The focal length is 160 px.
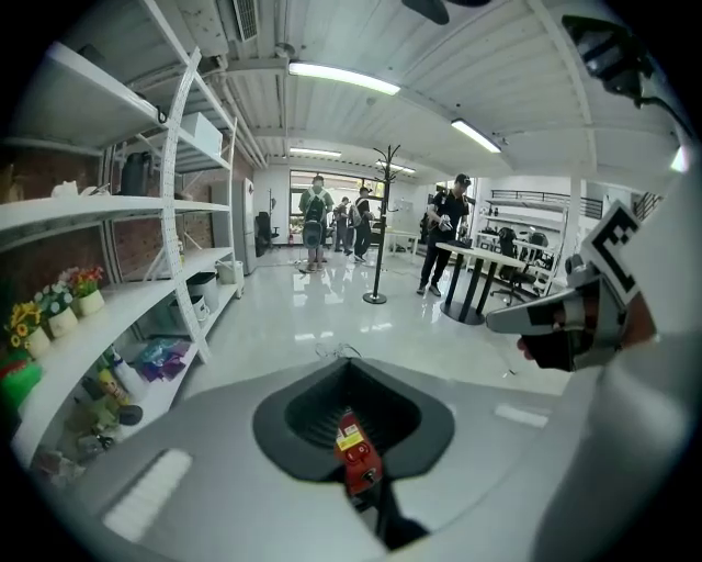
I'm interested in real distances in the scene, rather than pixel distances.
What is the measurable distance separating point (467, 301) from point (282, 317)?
1797 mm

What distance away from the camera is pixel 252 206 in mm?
2420

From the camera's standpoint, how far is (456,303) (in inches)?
75.02

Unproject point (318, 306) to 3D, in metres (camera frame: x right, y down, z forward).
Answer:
(-0.316, 0.259, 1.689)

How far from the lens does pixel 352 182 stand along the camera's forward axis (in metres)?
4.845

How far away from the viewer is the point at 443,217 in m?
1.657

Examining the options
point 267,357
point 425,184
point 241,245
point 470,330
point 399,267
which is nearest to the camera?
point 267,357

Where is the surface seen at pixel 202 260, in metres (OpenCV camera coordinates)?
(-1.100, -0.158, 1.005)

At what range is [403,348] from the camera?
3.808 ft

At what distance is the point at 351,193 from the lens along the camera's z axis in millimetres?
4972

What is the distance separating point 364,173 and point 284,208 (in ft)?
9.057

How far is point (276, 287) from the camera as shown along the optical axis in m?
2.106

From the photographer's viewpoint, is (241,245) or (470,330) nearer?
(470,330)

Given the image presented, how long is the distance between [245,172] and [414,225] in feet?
17.712

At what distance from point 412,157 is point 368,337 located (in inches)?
178.81

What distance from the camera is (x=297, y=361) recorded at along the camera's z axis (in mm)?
986

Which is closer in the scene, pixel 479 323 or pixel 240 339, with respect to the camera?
pixel 240 339

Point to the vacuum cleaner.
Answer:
(354, 449)
